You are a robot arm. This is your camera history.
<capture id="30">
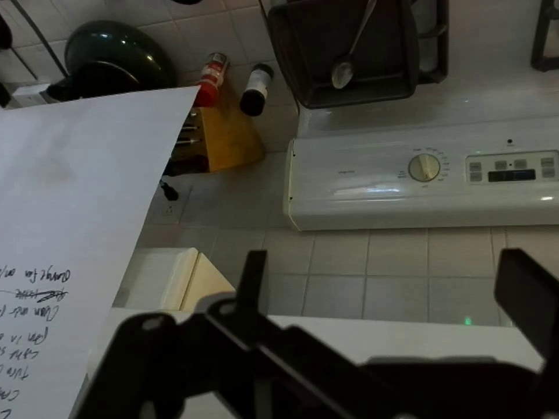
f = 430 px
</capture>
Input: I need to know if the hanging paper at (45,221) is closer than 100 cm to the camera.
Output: Yes
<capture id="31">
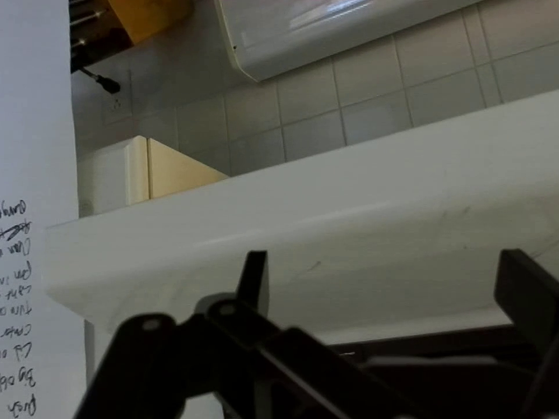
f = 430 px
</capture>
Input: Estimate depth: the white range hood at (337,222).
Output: 20.5 cm
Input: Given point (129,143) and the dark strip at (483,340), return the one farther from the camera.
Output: Point (129,143)
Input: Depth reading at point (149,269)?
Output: 24.3 cm
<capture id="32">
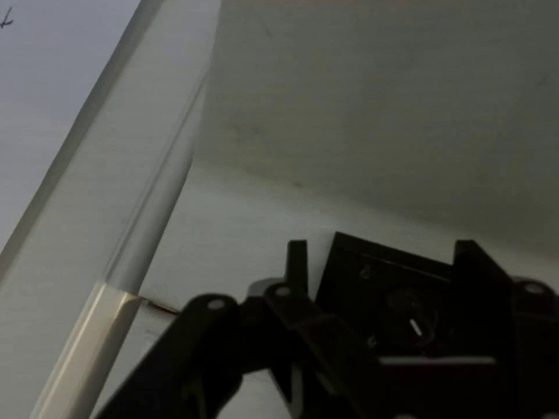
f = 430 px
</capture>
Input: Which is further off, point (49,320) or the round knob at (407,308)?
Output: Point (49,320)
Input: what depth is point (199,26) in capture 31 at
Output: 89.2 cm
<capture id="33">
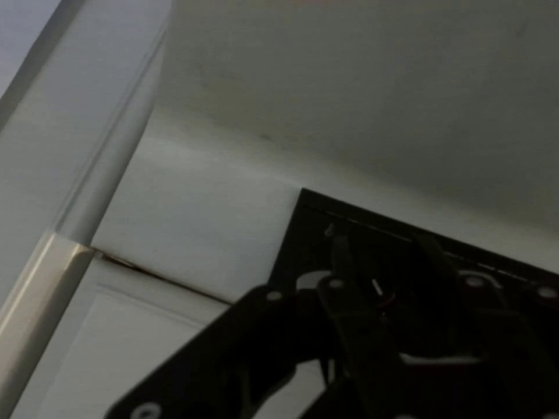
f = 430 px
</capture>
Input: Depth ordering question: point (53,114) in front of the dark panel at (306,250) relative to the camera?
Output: No
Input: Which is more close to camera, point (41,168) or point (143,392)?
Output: Point (143,392)
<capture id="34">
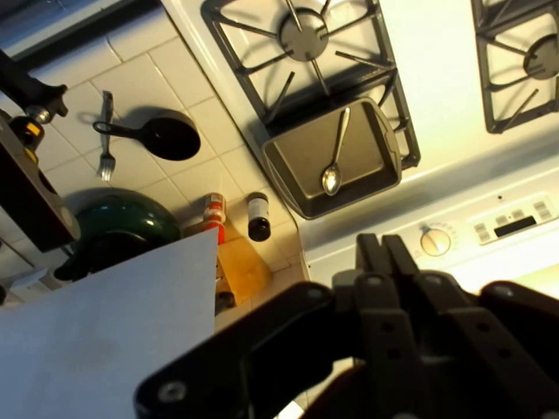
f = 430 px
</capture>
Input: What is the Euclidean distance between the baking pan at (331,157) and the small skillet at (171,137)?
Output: 30.8 cm
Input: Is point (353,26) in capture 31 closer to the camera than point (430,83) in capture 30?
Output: Yes
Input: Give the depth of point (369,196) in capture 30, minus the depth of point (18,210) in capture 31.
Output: 26.8 cm
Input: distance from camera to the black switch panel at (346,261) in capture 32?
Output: 18.4 cm
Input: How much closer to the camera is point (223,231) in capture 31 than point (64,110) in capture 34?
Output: 22.0 cm
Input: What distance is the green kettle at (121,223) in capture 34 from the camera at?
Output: 82.5 cm
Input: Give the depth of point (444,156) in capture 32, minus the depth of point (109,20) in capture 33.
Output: -8.6 cm
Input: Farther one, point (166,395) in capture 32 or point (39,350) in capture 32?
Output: Point (39,350) in capture 32
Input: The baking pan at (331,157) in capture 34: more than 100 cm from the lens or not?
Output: No
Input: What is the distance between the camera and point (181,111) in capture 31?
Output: 87.4 cm
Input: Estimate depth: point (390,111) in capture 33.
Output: 14.9 cm
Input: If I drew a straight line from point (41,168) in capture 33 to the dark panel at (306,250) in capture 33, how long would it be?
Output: 13.4 cm
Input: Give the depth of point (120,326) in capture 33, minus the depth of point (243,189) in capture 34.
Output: -71.1 cm
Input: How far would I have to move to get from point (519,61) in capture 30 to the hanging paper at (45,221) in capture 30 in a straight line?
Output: 82.4 cm
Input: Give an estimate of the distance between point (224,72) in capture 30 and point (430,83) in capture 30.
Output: 40.6 cm
